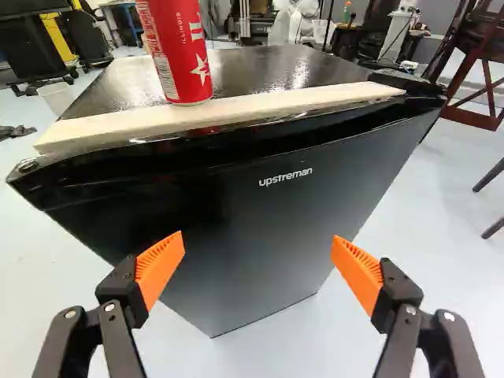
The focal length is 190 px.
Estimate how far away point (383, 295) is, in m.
0.111
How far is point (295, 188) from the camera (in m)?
0.259
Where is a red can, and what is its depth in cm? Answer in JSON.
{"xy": [179, 55], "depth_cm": 18.8}
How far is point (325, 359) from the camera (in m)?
0.656
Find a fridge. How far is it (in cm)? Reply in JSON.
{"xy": [276, 213], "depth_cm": 28.5}
